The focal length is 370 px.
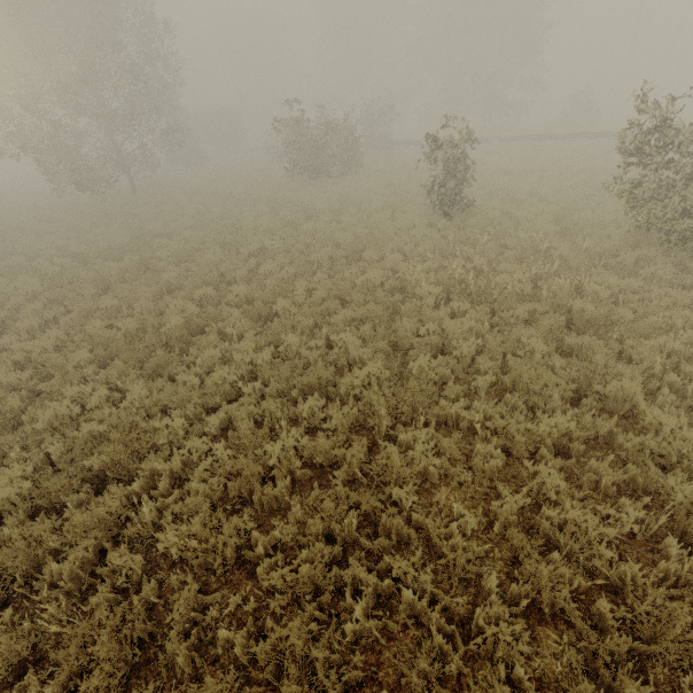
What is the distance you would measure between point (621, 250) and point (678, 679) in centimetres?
917

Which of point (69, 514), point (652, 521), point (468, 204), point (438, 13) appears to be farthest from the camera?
point (438, 13)

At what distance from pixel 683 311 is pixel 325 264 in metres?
8.57

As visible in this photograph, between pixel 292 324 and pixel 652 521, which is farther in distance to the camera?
pixel 292 324

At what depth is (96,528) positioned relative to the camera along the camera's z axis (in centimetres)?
473

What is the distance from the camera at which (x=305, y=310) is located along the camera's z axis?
8.94 meters

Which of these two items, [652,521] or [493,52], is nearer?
[652,521]

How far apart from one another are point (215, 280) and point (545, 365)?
355 inches

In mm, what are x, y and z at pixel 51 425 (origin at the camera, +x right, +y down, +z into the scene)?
(-5168, 1369, 6429)

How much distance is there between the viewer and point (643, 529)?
408cm

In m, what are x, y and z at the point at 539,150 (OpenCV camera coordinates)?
(12.06, -12.22, 22.75)

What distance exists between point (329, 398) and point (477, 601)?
3.73 meters

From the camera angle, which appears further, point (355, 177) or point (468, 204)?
point (355, 177)

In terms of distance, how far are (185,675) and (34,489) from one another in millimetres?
3556

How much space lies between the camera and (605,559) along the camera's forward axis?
12.2 feet

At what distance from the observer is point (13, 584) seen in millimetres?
4426

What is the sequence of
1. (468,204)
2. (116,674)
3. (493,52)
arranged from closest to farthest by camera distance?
(116,674)
(468,204)
(493,52)

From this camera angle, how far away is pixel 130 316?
10304 mm

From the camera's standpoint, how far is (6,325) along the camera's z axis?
1067 cm

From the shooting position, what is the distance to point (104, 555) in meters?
4.75

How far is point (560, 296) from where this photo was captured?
25.1 ft

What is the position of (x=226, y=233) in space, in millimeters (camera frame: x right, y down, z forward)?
(-5141, -4860, 15648)

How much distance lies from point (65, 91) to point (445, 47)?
33040 millimetres
